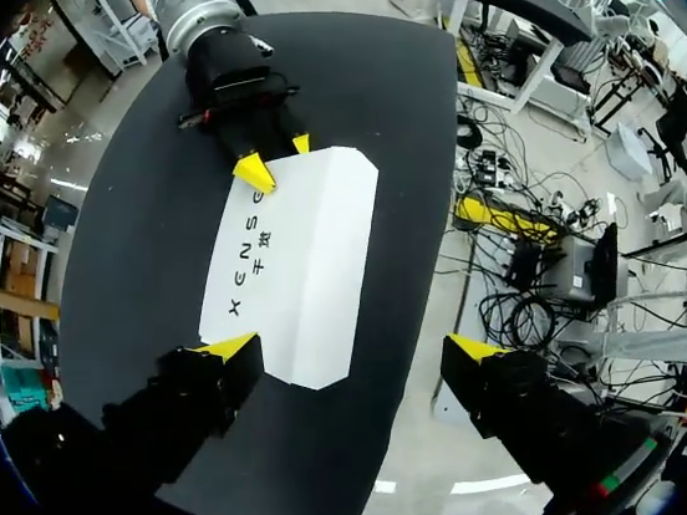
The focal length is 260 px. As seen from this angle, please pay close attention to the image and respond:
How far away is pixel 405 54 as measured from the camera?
345 mm

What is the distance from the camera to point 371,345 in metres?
0.269

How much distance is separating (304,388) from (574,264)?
946 mm

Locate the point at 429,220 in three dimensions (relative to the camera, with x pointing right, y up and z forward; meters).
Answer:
(0.099, 0.042, 0.288)

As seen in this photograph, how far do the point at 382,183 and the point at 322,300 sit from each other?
0.173m

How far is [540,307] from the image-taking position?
836 millimetres

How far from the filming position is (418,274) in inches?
10.96

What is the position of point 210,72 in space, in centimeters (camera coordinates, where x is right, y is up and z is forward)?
(-12.5, 16.8, 17.5)

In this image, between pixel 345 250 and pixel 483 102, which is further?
pixel 483 102

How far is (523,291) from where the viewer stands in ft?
2.831

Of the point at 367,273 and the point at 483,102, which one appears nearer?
the point at 367,273

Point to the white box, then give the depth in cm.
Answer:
(296,264), 19.3 cm

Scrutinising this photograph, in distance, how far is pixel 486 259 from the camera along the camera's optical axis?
936 millimetres

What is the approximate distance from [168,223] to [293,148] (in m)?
0.223

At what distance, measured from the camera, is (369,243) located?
0.288 meters

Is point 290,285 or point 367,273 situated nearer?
point 290,285

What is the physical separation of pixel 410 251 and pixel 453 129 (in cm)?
18.9

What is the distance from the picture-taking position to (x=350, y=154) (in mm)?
207
